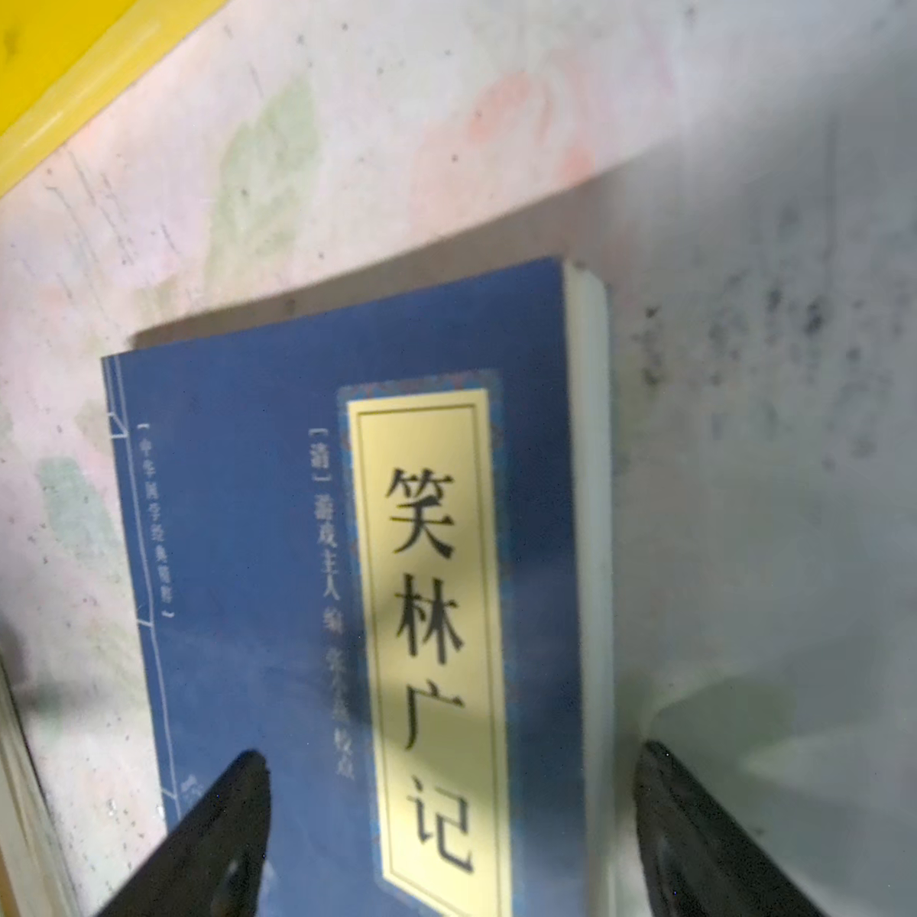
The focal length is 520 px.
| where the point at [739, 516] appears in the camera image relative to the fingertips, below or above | above |
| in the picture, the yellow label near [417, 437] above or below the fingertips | above |
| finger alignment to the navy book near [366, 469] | 0.5 in to the left and 1.9 in up |
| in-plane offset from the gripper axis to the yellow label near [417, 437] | 0.1 in to the left and 2.2 in up |
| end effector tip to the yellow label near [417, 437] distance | 2.3 in |
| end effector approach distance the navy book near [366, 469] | 0.8 in |
